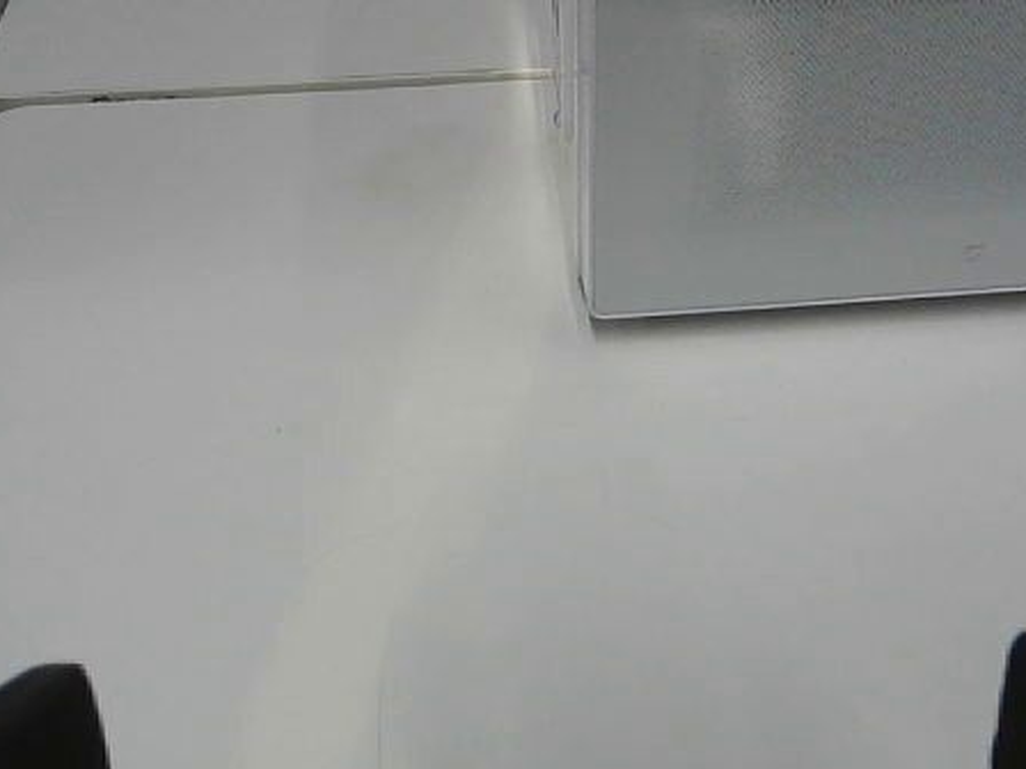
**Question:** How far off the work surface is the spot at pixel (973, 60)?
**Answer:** Measured up from the work surface, the spot at pixel (973, 60) is at 12.7cm.

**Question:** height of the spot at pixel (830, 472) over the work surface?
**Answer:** Relative to the work surface, the height of the spot at pixel (830, 472) is 0.0cm.

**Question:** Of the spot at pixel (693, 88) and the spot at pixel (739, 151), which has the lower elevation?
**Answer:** The one that's lower is the spot at pixel (739, 151).

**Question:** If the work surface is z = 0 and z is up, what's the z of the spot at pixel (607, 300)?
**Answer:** Relative to the work surface, the height of the spot at pixel (607, 300) is 2.5cm.

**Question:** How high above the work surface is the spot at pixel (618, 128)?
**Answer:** The spot at pixel (618, 128) is 11.1cm above the work surface.

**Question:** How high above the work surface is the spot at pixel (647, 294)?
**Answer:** Relative to the work surface, the height of the spot at pixel (647, 294) is 2.7cm.

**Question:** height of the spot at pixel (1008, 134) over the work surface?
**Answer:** The spot at pixel (1008, 134) is 9.4cm above the work surface.

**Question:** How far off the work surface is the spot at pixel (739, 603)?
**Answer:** Relative to the work surface, the height of the spot at pixel (739, 603) is 0.0cm.

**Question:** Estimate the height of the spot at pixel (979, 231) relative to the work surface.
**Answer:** Measured up from the work surface, the spot at pixel (979, 231) is at 4.6cm.

